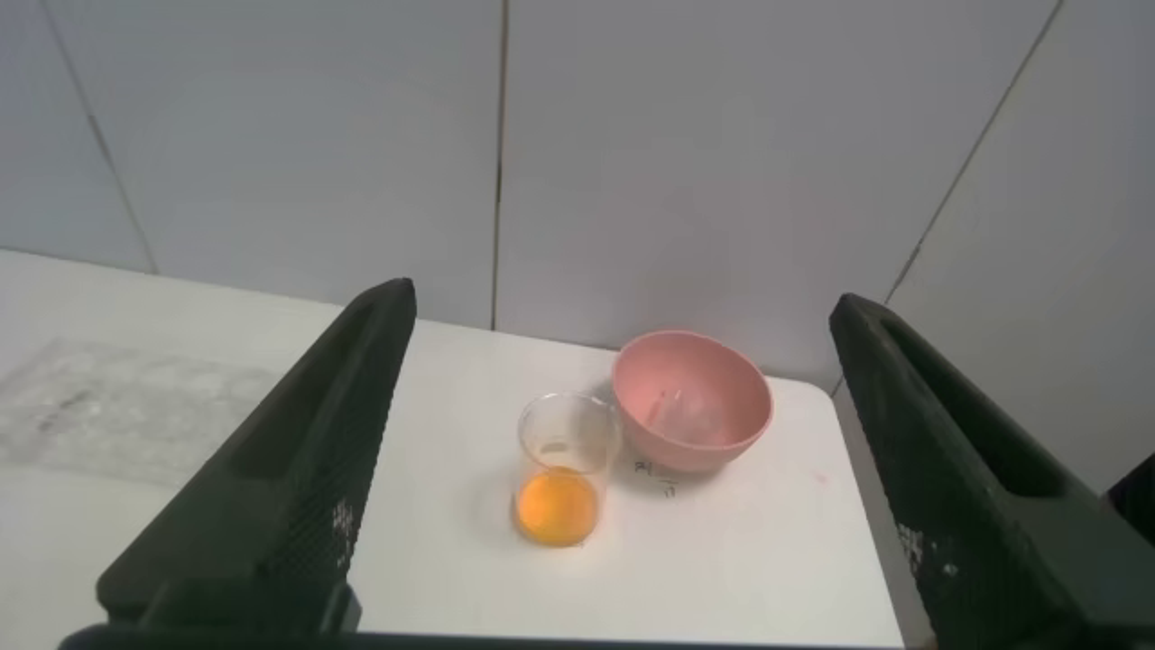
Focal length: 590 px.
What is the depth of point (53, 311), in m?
0.61
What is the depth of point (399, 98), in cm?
51.2
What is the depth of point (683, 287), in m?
0.61
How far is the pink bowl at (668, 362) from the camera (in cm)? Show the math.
True size ~ 14.0 cm
Opposite edges: (619, 400), (771, 400)
Apparent size = 771 - 619 = 152 px
Distance from the camera = focal length * true size / apparent size = 590 * 14.0 / 152 = 54.3 cm
